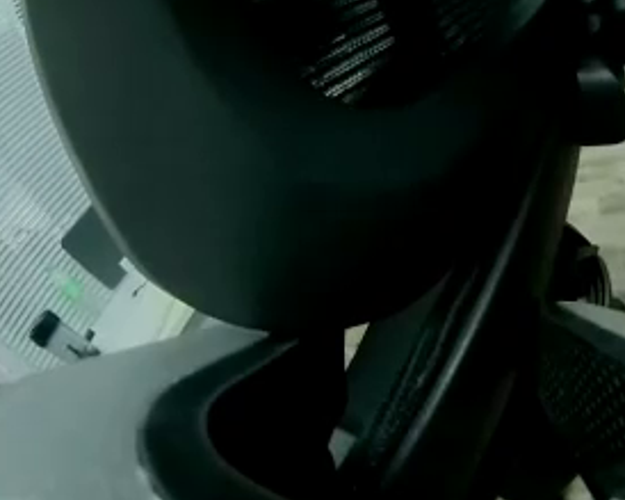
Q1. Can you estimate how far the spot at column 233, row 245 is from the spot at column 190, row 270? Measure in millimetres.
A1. 13 mm

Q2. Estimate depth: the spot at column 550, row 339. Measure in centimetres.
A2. 7.5 cm

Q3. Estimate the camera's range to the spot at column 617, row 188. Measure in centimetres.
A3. 90.9 cm

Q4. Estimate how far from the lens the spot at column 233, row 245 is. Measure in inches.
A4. 2.7 in

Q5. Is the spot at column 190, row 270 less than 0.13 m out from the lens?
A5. yes

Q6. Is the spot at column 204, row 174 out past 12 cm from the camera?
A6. no

